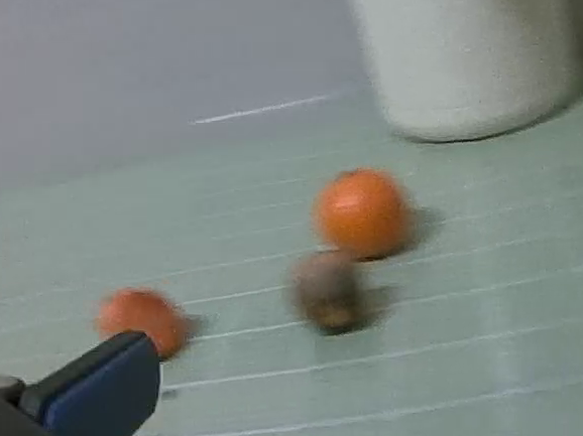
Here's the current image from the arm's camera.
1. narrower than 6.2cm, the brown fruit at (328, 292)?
yes
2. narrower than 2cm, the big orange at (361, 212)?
no
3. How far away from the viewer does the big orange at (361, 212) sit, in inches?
12.9in
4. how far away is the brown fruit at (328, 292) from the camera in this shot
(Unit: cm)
27.8cm
